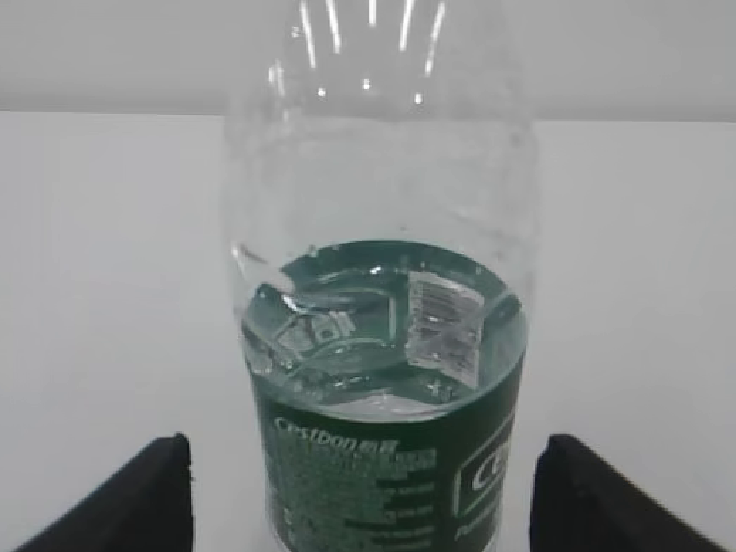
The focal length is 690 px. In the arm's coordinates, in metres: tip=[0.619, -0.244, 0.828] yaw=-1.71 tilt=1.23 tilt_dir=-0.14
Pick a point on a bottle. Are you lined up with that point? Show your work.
Bottle: pixel (383, 427)
Where the gripper would land if lowered straight down: (357, 529)
Offset right in the picture ≈ 0.004 m
Offset up in the picture ≈ 0.006 m
Picture right, in the arm's axes = (cos(yaw), sin(yaw)) = (cos(-1.71), sin(-1.71)) = (-0.139, -0.990)
Picture up, in the arm's axes = (-sin(yaw), cos(yaw)) = (0.990, -0.139)
Move = offset right · picture right + offset up · picture up = 0.004 · (-0.139, -0.990) + 0.006 · (0.990, -0.139) = (0.005, -0.005) m
New position = tip + move = (0.619, -0.244) + (0.005, -0.005) = (0.624, -0.249) m
Distance to move = √(0.005² + (-0.005)²) = 0.007 m
Lined up (within 0.02 m)? 0.007 < 0.02, so yes
